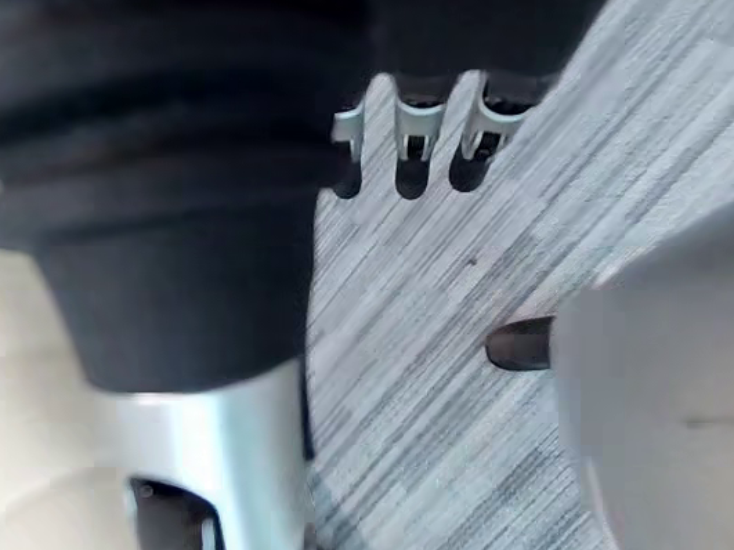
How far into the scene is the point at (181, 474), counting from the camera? 6.5 cm from the camera.
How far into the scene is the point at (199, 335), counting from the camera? 5.9 cm from the camera.
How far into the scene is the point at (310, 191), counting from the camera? 6.2 cm from the camera.
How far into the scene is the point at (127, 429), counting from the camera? 6.5 cm from the camera.
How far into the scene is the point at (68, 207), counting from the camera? 5.1 cm from the camera.
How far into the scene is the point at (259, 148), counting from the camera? 5.3 cm from the camera.
